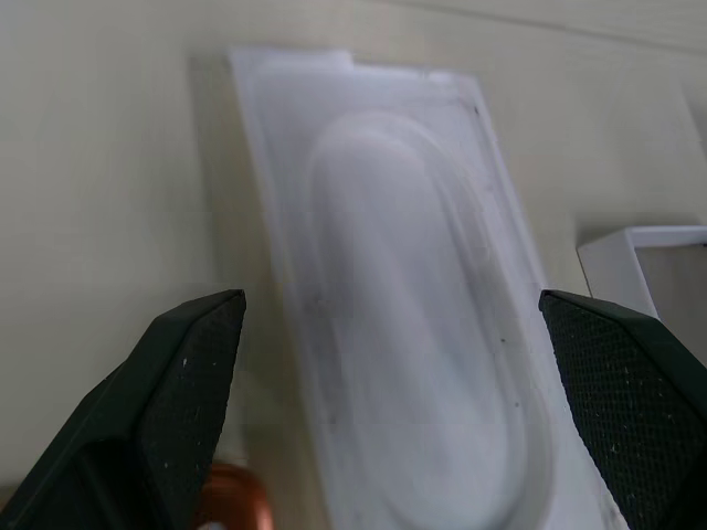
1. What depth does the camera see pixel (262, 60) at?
about 14.4 cm
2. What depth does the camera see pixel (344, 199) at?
about 13.8 cm
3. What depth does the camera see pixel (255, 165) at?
about 12.9 cm
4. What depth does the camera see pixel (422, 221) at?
about 14.8 cm
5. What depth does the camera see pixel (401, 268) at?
about 13.8 cm
